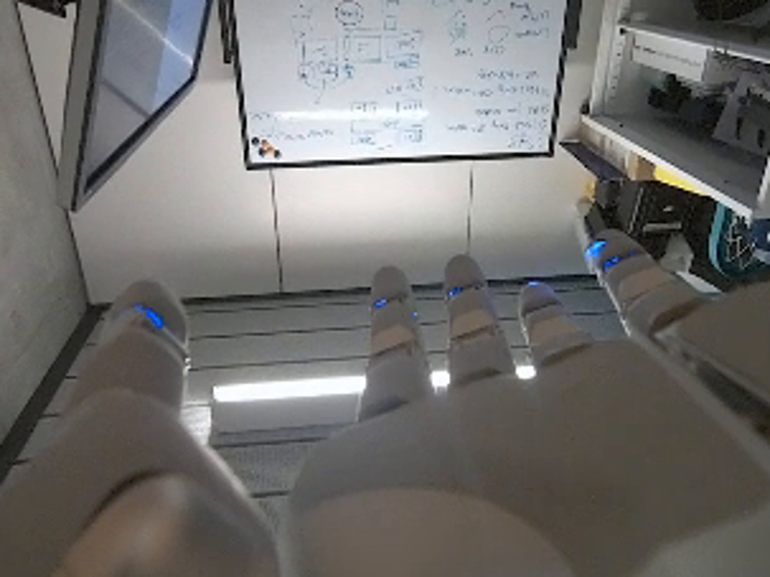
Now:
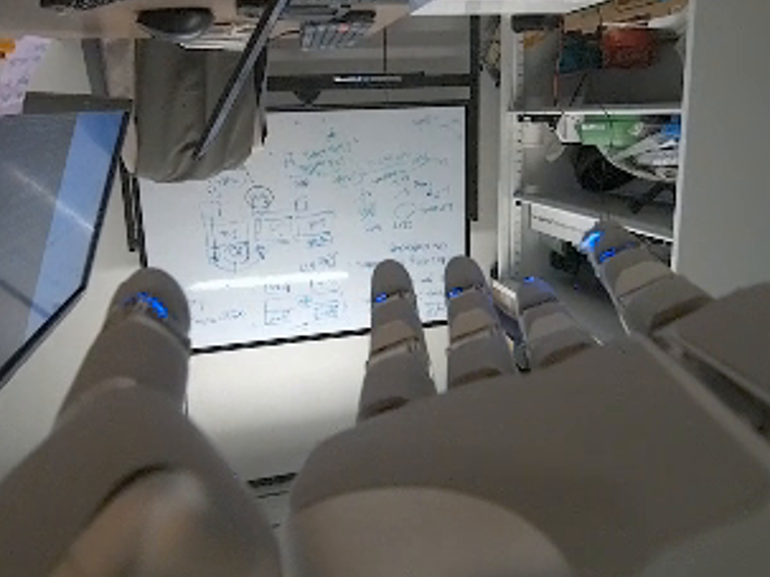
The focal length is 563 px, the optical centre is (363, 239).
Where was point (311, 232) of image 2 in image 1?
[399, 53]
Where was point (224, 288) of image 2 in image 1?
[313, 106]
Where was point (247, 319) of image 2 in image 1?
[334, 138]
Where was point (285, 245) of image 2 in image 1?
[374, 65]
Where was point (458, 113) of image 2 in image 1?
out of view
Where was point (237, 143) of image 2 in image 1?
out of view
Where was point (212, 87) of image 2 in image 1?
out of view
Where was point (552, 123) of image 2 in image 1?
out of view
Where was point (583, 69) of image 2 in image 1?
out of view
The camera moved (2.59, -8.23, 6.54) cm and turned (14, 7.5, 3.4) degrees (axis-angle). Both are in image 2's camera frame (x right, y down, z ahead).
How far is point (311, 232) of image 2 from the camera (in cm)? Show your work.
Match in image 1: (399, 53)
Lens distortion: small, but non-square pixels can throw off triangulation
Estimated depth: about 202.3 cm
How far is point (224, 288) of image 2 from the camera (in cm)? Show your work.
Match in image 1: (313, 106)
Lens distortion: small, but non-square pixels can throw off triangulation
Estimated depth: about 200.7 cm
